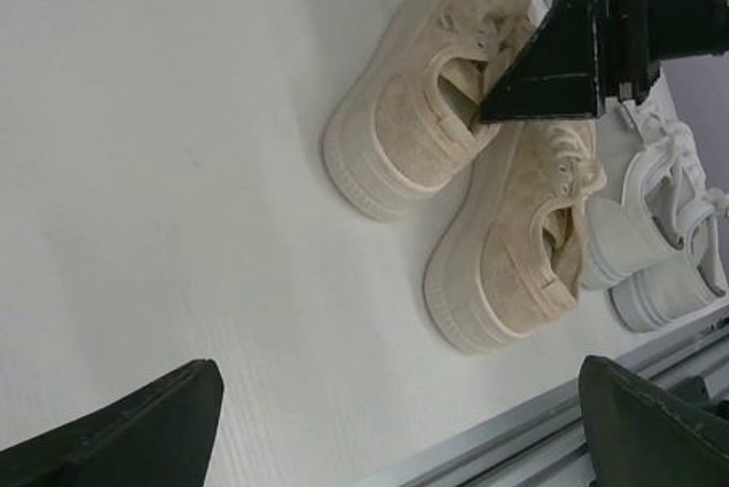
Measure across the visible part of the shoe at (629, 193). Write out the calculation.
Physical size ≈ 11.7 cm
Edge pixels: (599, 141), (667, 259)
Size in the image = √((667 − 599)² + (259 − 141)²) = 136 px
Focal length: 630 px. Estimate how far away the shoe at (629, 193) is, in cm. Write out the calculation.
Distance from the camera = focal length × physical size / size in the image = 630 × 11.7 / 136 = 54.2 cm
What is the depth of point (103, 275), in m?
0.30
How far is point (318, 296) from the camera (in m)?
0.37
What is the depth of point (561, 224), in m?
0.42
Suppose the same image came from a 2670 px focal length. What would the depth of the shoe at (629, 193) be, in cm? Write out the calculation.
Distance from the camera = focal length × physical size / size in the image = 2670 × 11.7 / 136 = 229.7 cm
